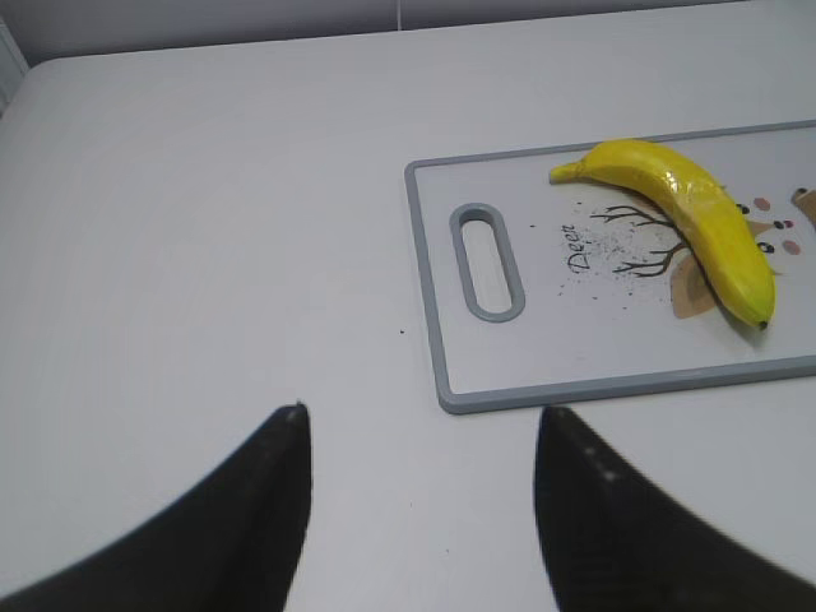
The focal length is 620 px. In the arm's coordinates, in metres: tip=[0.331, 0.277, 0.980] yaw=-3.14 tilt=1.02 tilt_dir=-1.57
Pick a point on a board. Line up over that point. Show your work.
Board: pixel (446, 320)
Going straight down, the gripper lands: below the picture
Offset right in the picture ~ 0.021 m
Offset up in the picture ~ 0.189 m
Picture right, in the arm's axes = (cos(yaw), sin(yaw)) = (cos(-3.14), sin(-3.14)) = (-1.000, -0.002)
Picture up, in the arm's axes = (-sin(yaw), cos(yaw)) = (0.002, -1.000)
Move = offset right * picture right + offset up * picture up = 0.021 * (-1.000, -0.002) + 0.189 * (0.002, -1.000) = (-0.021, -0.189) m
Goal = tip + move = (0.331, 0.277) + (-0.021, -0.189) = (0.310, 0.088) m
Length of the move = sqrt((-0.021)**2 + (-0.189)**2) = 0.190 m
Lined up before moving (within 0.02 m)? 0.190 >= 0.02, so no
